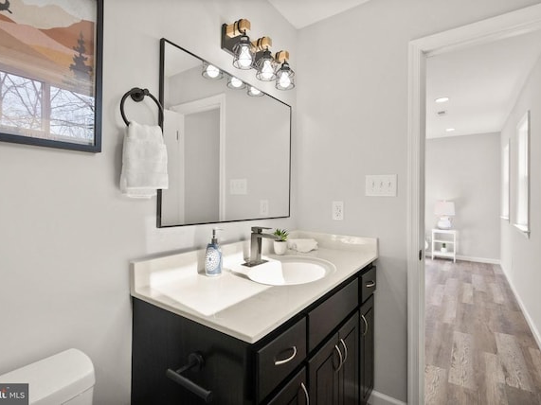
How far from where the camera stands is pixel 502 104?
12.4 ft

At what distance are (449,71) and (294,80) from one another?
184 centimetres

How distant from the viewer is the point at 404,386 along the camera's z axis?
63.6 inches

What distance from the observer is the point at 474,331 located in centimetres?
264

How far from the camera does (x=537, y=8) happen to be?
4.30ft

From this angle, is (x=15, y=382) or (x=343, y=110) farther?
(x=343, y=110)

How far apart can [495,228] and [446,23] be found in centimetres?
515

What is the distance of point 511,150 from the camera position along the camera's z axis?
400 cm

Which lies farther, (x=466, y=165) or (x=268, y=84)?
(x=466, y=165)

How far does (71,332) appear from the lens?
2.93 feet

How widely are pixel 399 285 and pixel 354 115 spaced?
1044 mm

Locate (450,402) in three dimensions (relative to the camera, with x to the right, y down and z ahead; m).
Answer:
(1.08, 1.21, 1.74)

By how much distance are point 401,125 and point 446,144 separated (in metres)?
4.97

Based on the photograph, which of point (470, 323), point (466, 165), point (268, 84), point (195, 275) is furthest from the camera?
point (466, 165)

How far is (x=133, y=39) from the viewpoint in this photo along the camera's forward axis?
41.9 inches

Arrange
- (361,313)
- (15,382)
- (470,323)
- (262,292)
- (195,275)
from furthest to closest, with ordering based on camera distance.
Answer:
(470,323) > (361,313) > (195,275) > (262,292) > (15,382)

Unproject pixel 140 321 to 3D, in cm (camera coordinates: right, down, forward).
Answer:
(-47, 43, 103)

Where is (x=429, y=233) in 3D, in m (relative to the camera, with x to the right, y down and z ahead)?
(3.21, 0.62, 5.83)

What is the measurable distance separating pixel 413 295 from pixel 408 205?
0.50 metres

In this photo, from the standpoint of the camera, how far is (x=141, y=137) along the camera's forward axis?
1014 mm

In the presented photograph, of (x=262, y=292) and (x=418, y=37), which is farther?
(x=418, y=37)

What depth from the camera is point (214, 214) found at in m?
1.42

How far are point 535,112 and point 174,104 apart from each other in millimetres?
3055
